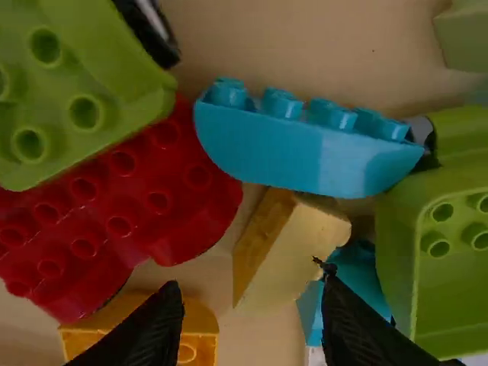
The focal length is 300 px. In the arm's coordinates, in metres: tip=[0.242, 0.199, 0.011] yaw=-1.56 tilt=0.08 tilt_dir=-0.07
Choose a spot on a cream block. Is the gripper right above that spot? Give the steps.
Cream block: at (293, 248)
Spot straight below the gripper: (251, 281)
Error right in the picture ≈ 0.013 m
Error up in the picture ≈ 0.013 m
Picture right, in the arm's axes = (cos(yaw), sin(yaw)) = (cos(-1.56), sin(-1.56)) = (0.011, -1.000)
Picture up, in the arm's axes = (-sin(yaw), cos(yaw)) = (1.000, 0.011)
Move = error right × picture right + error up × picture up = 0.013 × (0.011, -1.000) + 0.013 × (1.000, 0.011) = (0.013, -0.013) m
Goal = tip + move = (0.242, 0.199) + (0.013, -0.013) = (0.255, 0.186) m
Length of the move = √(0.013² + (-0.013)²) = 0.018 m
Lined up (within 0.02 m)? 0.018 < 0.02, so yes
